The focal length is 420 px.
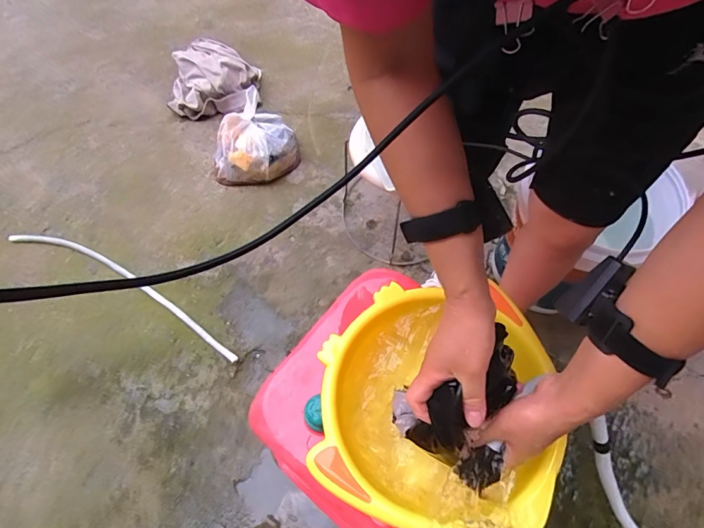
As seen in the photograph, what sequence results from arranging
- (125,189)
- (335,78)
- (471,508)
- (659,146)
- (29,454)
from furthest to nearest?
(335,78) > (125,189) > (29,454) > (659,146) > (471,508)

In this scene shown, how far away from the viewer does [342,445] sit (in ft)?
1.44

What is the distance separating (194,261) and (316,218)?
369mm

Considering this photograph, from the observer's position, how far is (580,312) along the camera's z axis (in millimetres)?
377

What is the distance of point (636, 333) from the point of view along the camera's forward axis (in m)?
0.32

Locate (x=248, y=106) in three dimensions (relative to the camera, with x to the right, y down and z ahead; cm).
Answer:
(-31.8, -48.5, 128.3)

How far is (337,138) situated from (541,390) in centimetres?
113.3

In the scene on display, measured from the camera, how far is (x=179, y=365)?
3.429 ft

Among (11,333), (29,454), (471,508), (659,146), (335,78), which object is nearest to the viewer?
(471,508)

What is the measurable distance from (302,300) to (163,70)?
1.05m

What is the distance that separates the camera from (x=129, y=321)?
110.3 cm

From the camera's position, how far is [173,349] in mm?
1063

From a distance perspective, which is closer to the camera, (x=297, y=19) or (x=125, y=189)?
(x=125, y=189)

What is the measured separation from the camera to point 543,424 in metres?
0.37

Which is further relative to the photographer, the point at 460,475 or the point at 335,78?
the point at 335,78

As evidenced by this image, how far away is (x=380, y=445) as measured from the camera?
0.48 m

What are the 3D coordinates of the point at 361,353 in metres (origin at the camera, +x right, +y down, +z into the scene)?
(0.012, 0.109, 0.509)

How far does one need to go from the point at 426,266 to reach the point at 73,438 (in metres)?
0.95

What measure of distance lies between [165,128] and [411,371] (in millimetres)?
1261

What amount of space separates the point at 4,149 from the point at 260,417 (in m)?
1.48

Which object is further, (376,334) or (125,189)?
(125,189)

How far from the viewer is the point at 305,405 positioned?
52.3cm

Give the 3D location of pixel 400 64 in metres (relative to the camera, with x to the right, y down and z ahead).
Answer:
(0.038, -0.153, 0.320)
